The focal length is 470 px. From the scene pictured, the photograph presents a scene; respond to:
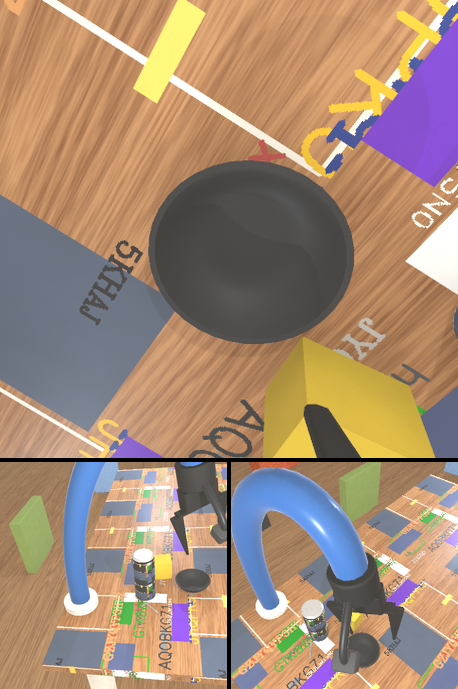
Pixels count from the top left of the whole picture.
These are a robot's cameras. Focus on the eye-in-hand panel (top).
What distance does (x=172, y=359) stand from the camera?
26.6cm

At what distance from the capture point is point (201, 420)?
282 millimetres

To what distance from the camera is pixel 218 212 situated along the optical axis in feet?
0.736

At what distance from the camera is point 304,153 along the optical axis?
214 millimetres

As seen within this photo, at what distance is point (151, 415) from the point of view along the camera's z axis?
284 mm

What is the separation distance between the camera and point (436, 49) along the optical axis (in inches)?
7.64

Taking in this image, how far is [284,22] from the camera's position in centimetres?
19.4

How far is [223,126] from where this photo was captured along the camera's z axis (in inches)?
8.36
